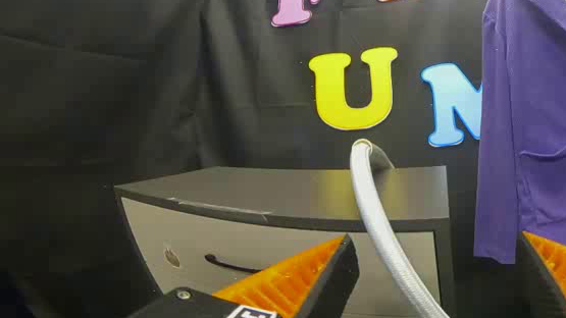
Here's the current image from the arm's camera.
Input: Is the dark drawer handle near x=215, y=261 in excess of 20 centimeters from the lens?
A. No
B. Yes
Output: B
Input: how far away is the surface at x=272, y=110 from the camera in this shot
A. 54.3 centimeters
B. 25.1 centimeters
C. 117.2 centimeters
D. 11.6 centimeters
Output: C
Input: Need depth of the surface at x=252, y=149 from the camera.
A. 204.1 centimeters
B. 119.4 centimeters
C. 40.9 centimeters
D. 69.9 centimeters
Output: B
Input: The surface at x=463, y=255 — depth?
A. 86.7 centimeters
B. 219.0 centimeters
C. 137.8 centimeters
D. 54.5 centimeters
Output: A
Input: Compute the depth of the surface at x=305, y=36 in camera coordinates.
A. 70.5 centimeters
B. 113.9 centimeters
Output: B
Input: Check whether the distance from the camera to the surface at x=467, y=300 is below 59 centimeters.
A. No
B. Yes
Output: A
